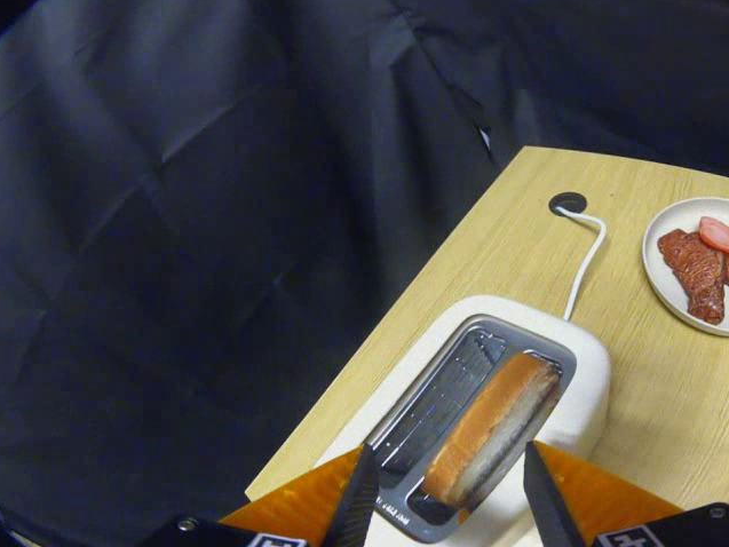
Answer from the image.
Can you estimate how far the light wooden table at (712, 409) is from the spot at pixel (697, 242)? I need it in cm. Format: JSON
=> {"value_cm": 21.5}
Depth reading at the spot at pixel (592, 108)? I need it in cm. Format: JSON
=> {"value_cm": 58.8}
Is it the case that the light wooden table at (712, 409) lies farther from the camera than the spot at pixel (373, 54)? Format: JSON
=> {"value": false}
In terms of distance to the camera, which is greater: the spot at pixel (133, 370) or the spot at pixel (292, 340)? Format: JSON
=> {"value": "spot at pixel (292, 340)"}
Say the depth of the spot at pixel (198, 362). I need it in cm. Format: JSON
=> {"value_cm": 68.4}
